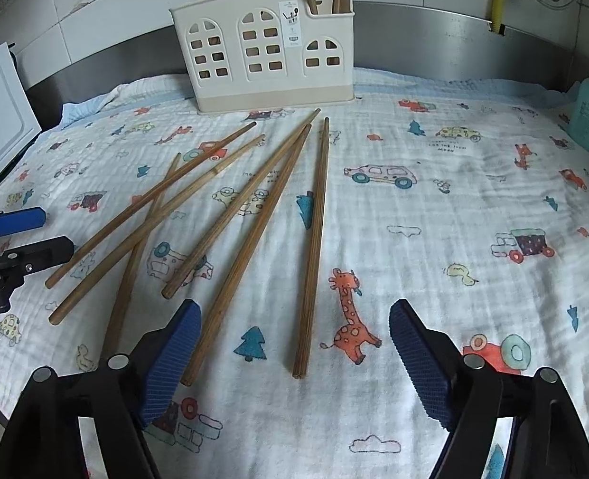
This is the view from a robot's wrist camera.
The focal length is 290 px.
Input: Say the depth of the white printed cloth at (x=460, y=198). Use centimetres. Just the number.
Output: 19.0
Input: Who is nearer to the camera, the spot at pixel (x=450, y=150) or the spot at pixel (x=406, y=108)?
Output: spot at pixel (x=450, y=150)
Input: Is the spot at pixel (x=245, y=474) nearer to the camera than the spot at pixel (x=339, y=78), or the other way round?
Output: spot at pixel (x=245, y=474)
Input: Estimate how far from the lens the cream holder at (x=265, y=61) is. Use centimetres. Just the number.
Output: 26.5
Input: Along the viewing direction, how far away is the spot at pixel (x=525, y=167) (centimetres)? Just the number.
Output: 20.7
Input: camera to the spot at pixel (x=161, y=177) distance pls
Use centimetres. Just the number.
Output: 24.2
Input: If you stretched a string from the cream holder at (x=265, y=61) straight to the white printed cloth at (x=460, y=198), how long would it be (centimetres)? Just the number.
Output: 23.2
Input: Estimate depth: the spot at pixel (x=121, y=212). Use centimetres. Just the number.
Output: 21.8
